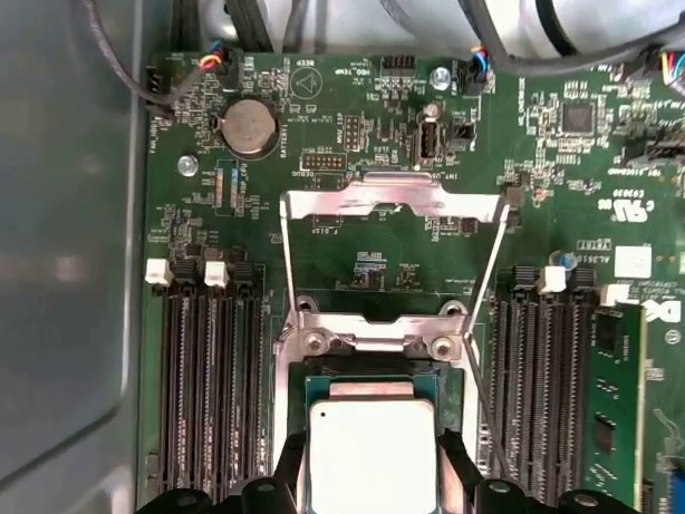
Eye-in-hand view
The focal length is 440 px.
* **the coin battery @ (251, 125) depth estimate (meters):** 0.162
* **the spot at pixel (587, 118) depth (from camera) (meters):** 0.166
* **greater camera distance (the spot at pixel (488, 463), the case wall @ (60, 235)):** spot at pixel (488, 463)
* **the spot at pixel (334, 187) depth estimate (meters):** 0.167
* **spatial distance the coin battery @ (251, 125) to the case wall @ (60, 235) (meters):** 0.074
